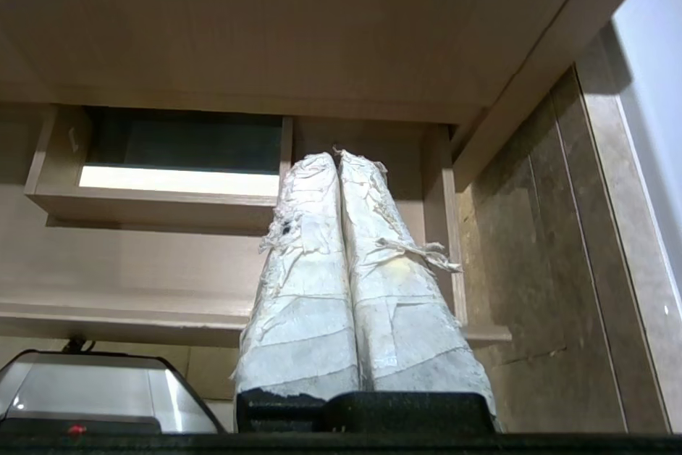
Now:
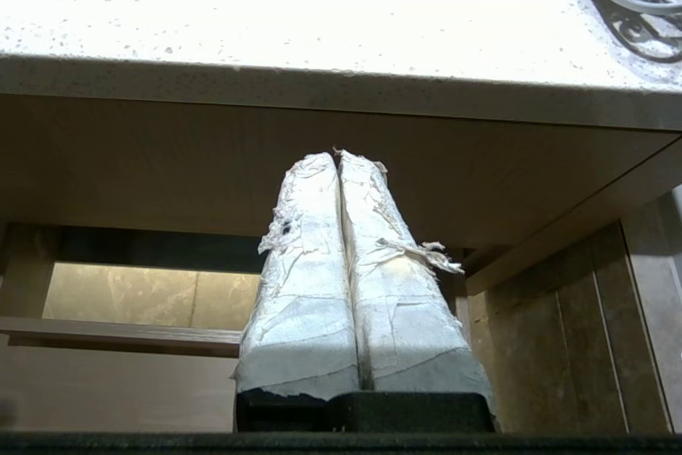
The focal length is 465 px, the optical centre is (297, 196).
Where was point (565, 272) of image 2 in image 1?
[535, 135]
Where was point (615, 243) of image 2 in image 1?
[571, 89]
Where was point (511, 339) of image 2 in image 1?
[493, 217]
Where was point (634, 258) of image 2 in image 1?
[587, 96]
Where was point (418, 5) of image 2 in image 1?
out of view
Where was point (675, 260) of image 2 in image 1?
[621, 96]
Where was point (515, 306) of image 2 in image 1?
[496, 187]
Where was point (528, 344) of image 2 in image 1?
[507, 213]
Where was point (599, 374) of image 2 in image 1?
[562, 206]
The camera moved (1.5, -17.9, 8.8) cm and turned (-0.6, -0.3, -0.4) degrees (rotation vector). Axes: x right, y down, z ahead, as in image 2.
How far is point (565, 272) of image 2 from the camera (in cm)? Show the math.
In image 1: (535, 135)
Lens distortion: small
With the camera's turn undone = (535, 135) rotated by (0.6, 0.3, 0.4) degrees = (539, 132)
Parallax in y = 132 - 272 = -140 px
Pixels from centre = 132 - 196 = -64 px
Depth = (focal length * move down - pixels from centre * move ahead) / parallax = (465 * (-17.9) - (-64) * 8.8) / (-140) = (-8323.5 - (-563.2)) / (-140) = -7760.3 / (-140) = 55.4 cm
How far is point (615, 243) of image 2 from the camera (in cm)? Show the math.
In image 1: (571, 89)
Lens distortion: small
With the camera's turn undone = (571, 89) rotated by (0.6, 0.3, 0.4) degrees = (576, 85)
Parallax in y = 85 - 243 = -158 px
Pixels from centre = 85 - 196 = -111 px
Depth = (focal length * move down - pixels from centre * move ahead) / parallax = (465 * (-17.9) - (-111) * 8.8) / (-158) = (-8323.5 - (-976.8)) / (-158) = -7346.7 / (-158) = 46.5 cm
